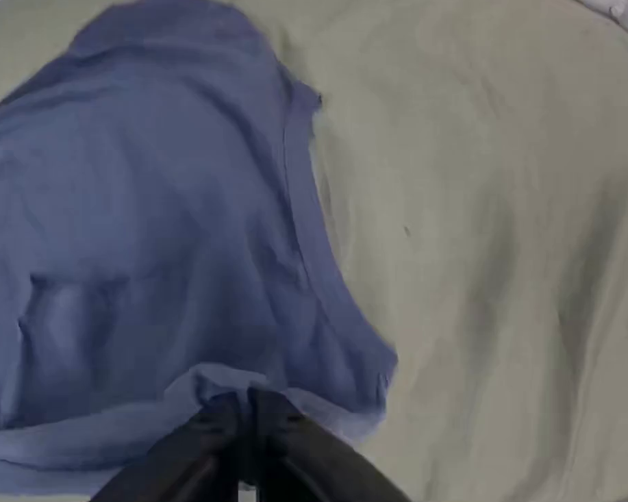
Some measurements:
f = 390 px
**depth of the spot at <387, 424>
[centimeters]**
18.2 cm.

**depth of the spot at <225, 254>
[centimeters]**
22.4 cm.

**depth of the spot at <368, 50>
[centimeters]**
31.0 cm.

**depth of the spot at <4, 235>
[centimeters]**
26.4 cm.

**depth of the spot at <551, 31>
[centimeters]**
31.5 cm.

**depth of the spot at <329, 146>
[centimeters]**
26.4 cm.

